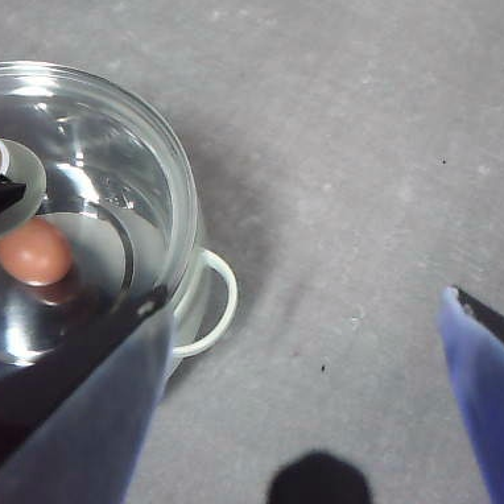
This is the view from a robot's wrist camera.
Along the gripper's pointing direction, how far is the fingertip plane from the brown egg at (33, 253)? Reply in plain English.

Approximately 24.7 cm.

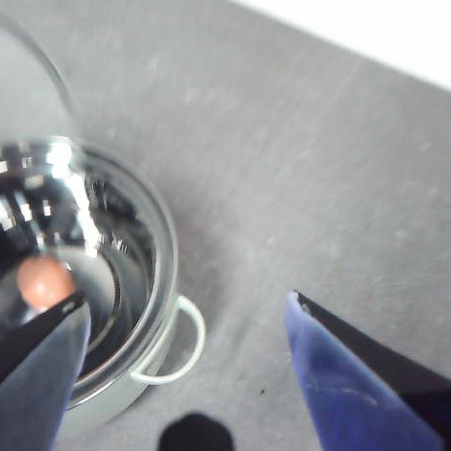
Along the gripper's pointing direction, how far is the fingertip plane from the brown egg at (44, 281)? Reply in plain English.

Approximately 22.5 cm.

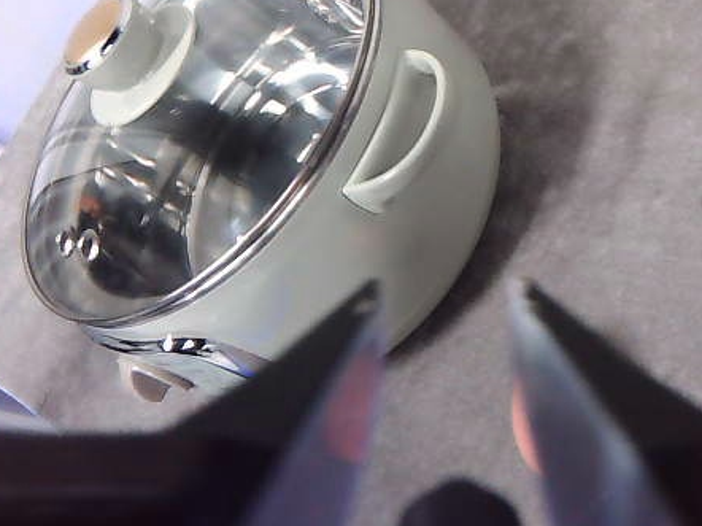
Along the gripper's pointing direction, how far is the fingertip plane from the pot at (272, 140)? Reply in plain English.

Approximately 33.7 cm.

